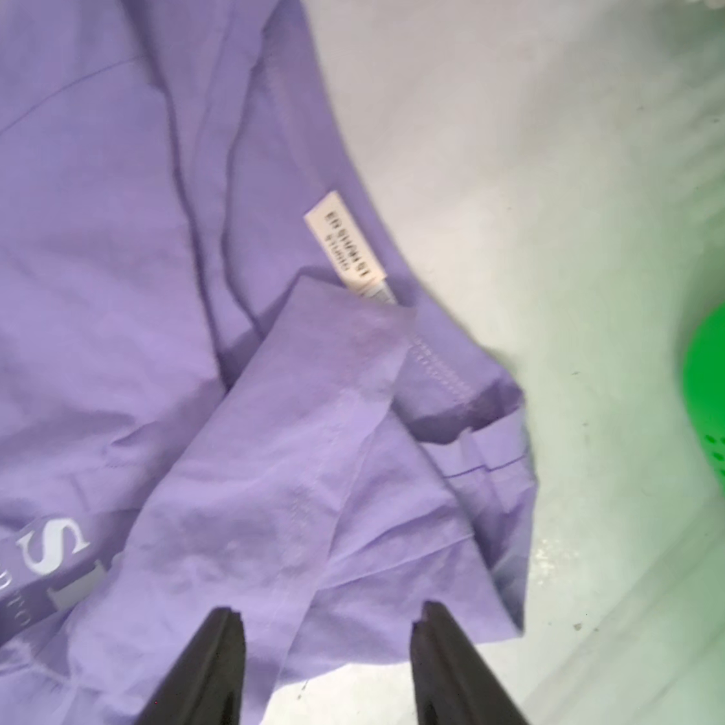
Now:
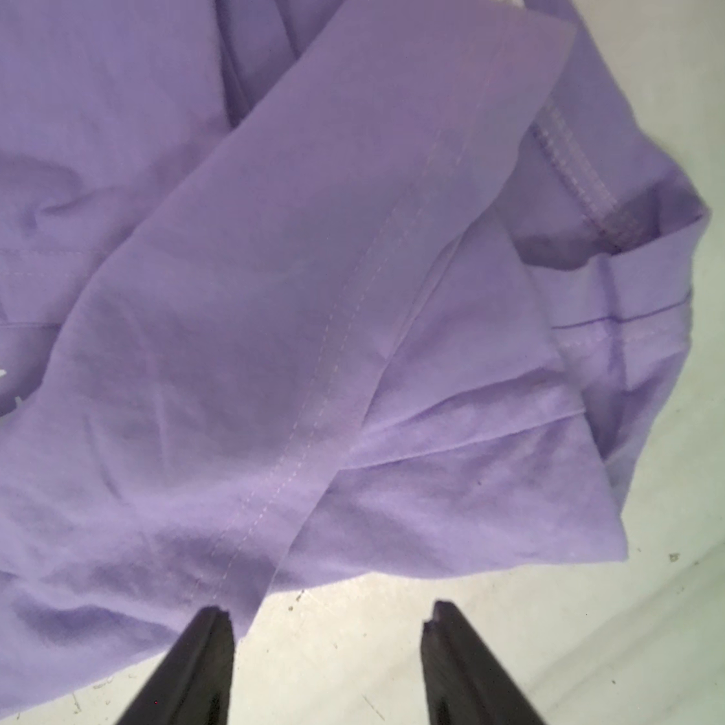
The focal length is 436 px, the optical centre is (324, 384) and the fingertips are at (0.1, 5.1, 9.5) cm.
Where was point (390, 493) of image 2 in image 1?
[354, 603]
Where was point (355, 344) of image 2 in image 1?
[315, 505]
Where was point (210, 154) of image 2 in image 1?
[214, 411]
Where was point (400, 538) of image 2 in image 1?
[365, 636]
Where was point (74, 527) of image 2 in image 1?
[143, 654]
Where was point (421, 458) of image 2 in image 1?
[372, 576]
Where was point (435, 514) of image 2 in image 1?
[386, 616]
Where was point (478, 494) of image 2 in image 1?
[411, 600]
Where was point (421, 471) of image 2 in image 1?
[373, 586]
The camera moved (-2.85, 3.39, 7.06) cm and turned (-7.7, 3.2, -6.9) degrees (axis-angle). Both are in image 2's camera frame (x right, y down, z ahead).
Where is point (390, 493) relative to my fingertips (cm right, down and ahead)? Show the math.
In image 1: (354, 603)
Lens distortion: small
Without the rotation = (354, 603) rotated by (7.7, -3.2, 6.9) degrees = (307, 534)
Shift in x = 307 − 390 = -83 px
Pixels from centre = 307 − 324 = -17 px
Depth = (focal length × move right − pixels from centre × move ahead) ÷ shift = (436 × (-2.85) − (-17) × 7.06) ÷ (-83) = (-1242.6 − (-120.02)) ÷ (-83) = -1122.58 ÷ (-83) = 13.5 cm
Right of the camera ≈ 2.0 cm
Down from the camera ≈ 3.2 cm
Offset = (right, down, depth) − fingertips = (2.0, 3.2, 13.5) − (0.1, 5.1, 9.5) = (1.9, -1.9, 4.0) cm
Between the fingers? no
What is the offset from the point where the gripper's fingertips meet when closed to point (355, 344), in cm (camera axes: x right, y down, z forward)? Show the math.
In image 1: (315, 505)
Lens distortion: small, but non-square pixels can throw off triangulation
Depth by eye ≈ 12.1 cm
Right of the camera = (x − centre x) × depth ÷ focal length = (355 − 324) × 12.1 ÷ 436 = 0.9 cm
Down from the camera = (y − centre y) × depth ÷ focal length = (344 − 384) × 12.1 ÷ 436 = -1.1 cm
Offset = (right, down, depth) − fingertips = (0.9, -1.1, 12.1) − (0.1, 5.1, 9.5) = (0.8, -6.2, 2.6) cm
Between the fingers? no
